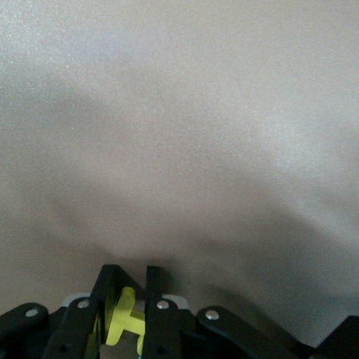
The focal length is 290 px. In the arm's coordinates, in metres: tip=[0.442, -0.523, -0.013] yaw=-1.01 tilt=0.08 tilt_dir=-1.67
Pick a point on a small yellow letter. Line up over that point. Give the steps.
Small yellow letter: pixel (122, 318)
Going straight down, the gripper lands at: (130, 292)
Error right in the image ≈ -0.005 m
Error up in the image ≈ -0.002 m
Image right, in the arm's axes = (cos(yaw), sin(yaw)) = (cos(-1.01), sin(-1.01)) = (0.532, -0.847)
Image up, in the arm's axes = (-sin(yaw), cos(yaw)) = (0.847, 0.532)
Move = error right × image right + error up × image up = -0.005 × (0.532, -0.847) + (-0.002) × (0.847, 0.532) = (-0.004, 0.003) m
New position = tip + move = (0.442, -0.523) + (-0.004, 0.003) = (0.438, -0.520) m
Distance to move = √((-0.004)² + 0.003²) = 0.005 m
Lined up before moving (within 0.02 m)? 0.005 < 0.02, so yes
